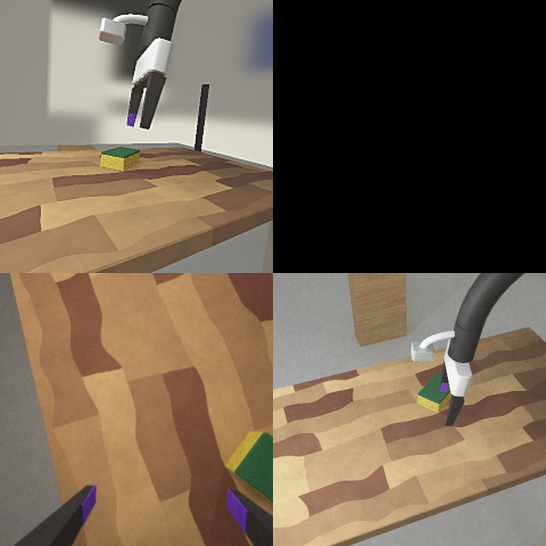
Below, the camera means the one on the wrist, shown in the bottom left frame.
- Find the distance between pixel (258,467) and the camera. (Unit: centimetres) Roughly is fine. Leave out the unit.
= 20
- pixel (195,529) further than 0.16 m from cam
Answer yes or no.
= yes
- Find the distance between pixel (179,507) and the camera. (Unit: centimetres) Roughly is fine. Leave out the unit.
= 24
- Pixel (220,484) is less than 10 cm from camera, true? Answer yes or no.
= no
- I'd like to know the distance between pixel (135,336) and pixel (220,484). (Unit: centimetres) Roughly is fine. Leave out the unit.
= 26
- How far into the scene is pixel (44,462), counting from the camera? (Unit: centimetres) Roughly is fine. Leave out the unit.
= 113
